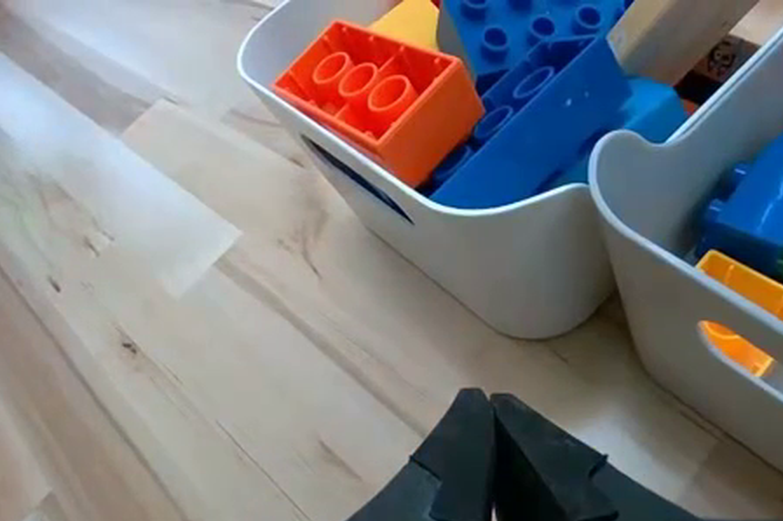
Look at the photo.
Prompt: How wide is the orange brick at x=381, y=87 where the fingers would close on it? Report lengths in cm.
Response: My estimate is 3.2 cm.

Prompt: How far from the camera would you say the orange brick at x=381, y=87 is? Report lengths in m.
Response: About 0.154 m from the camera.

